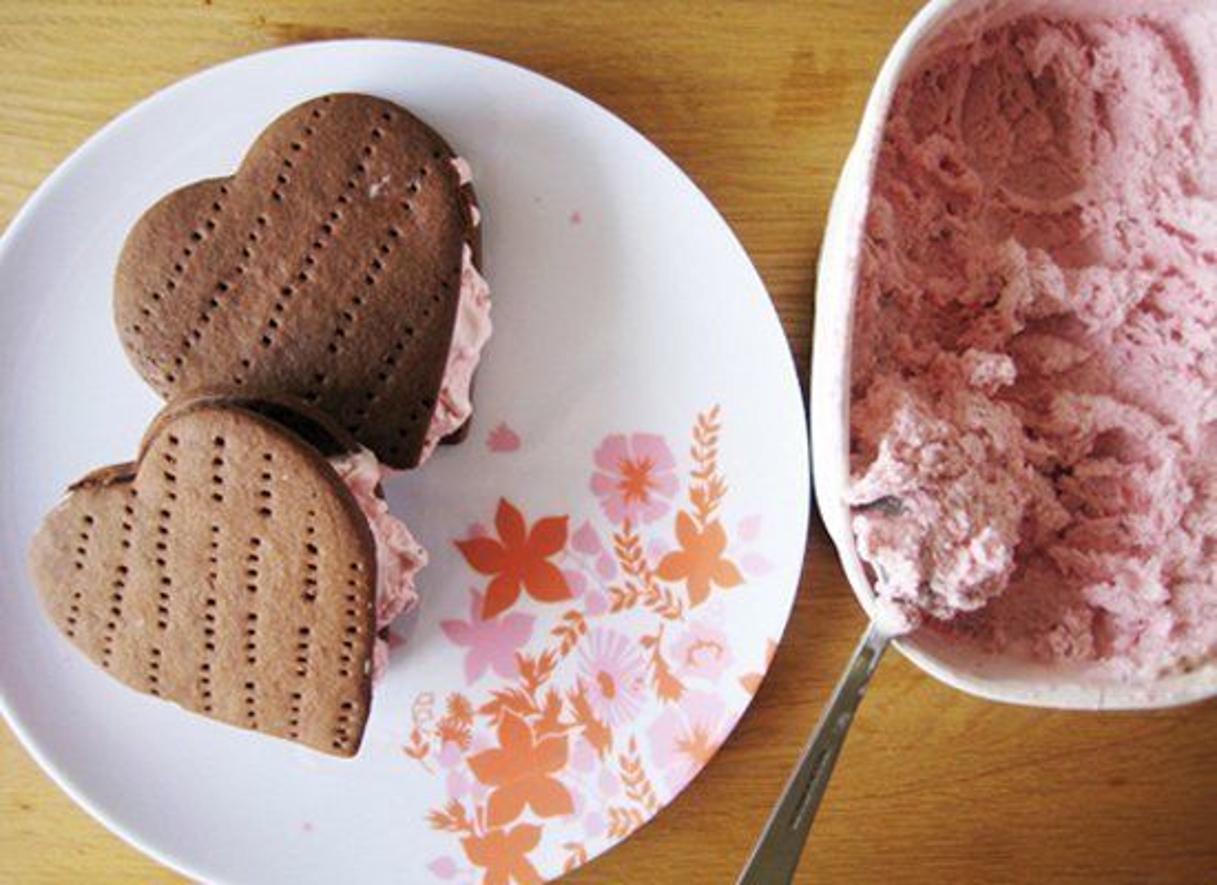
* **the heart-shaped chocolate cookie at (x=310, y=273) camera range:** 40.4 cm.
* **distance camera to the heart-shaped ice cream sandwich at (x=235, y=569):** 40.0 cm.
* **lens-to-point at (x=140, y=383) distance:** 42.5 cm.
